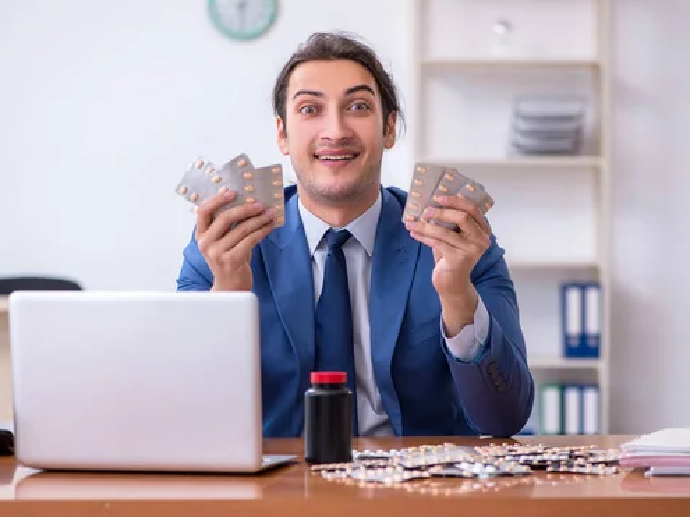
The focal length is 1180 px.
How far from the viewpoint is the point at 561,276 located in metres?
4.88

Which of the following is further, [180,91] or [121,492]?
[180,91]

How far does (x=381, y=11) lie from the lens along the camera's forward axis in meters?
4.89

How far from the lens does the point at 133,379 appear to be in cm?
134

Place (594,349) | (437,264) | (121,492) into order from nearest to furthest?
1. (121,492)
2. (437,264)
3. (594,349)

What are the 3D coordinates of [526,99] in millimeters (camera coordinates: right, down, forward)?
(701, -614, 4601)

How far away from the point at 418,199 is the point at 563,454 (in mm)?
487

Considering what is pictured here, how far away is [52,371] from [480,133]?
3.67m

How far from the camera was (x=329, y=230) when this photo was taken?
215cm

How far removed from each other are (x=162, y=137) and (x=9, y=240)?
30.4 inches

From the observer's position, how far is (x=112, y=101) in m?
4.92

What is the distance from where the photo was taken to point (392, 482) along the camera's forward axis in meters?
1.29

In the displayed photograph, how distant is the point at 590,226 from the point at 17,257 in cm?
238

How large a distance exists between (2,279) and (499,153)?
2.05 m

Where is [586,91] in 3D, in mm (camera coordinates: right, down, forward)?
(987, -685, 4876)

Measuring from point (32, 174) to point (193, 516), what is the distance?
13.1 ft

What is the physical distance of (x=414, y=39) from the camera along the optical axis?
185 inches

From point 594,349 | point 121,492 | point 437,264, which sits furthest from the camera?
point 594,349

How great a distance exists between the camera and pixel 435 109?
486cm

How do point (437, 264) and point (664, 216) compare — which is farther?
point (664, 216)

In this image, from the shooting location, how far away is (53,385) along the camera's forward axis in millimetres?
1365

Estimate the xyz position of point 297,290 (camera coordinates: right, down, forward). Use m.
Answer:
(-0.08, 0.06, 2.06)

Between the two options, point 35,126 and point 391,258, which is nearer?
point 391,258
